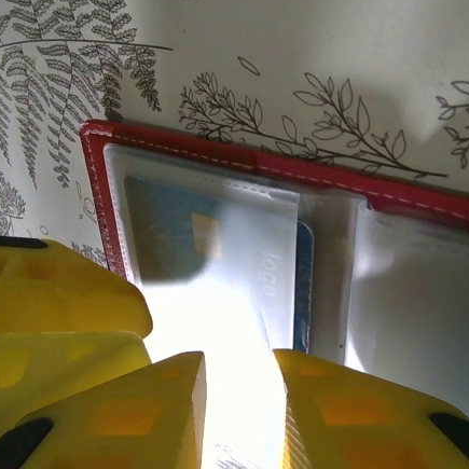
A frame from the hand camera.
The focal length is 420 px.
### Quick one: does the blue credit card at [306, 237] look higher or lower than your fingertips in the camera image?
higher

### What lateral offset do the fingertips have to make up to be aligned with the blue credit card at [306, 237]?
right: 14mm

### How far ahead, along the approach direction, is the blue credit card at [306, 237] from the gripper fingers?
6mm

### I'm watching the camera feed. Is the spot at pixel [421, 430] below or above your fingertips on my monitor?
below

